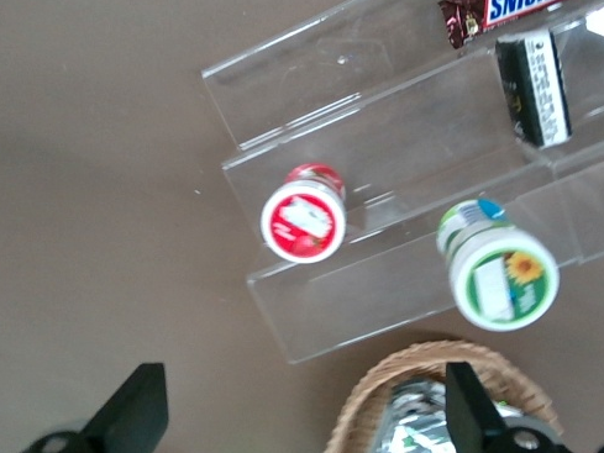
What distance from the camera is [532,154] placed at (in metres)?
0.332

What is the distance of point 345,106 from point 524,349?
32.9cm

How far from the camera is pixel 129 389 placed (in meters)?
0.126

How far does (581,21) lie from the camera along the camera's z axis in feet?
1.256

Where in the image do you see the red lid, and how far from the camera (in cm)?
[303,220], 31.3 cm

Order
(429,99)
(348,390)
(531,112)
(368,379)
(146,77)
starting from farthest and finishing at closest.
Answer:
1. (348,390)
2. (368,379)
3. (146,77)
4. (429,99)
5. (531,112)

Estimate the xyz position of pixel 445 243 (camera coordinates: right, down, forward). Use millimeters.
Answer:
(94, 11, 308)

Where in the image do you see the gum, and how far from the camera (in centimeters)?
(503, 272), 24.5 centimeters

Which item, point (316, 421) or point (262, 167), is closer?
point (262, 167)

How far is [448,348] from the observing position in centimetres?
48.8

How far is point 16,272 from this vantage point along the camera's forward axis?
0.553 metres

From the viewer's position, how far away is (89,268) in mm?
541

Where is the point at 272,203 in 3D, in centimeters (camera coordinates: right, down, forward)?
(-1.9, -1.6, 31.2)

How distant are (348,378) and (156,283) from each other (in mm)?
240

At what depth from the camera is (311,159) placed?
46.8 centimetres

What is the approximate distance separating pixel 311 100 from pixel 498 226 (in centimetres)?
24.9

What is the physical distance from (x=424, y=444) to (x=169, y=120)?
0.414 m

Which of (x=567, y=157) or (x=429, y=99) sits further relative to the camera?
(x=429, y=99)

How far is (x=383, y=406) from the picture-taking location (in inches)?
19.58
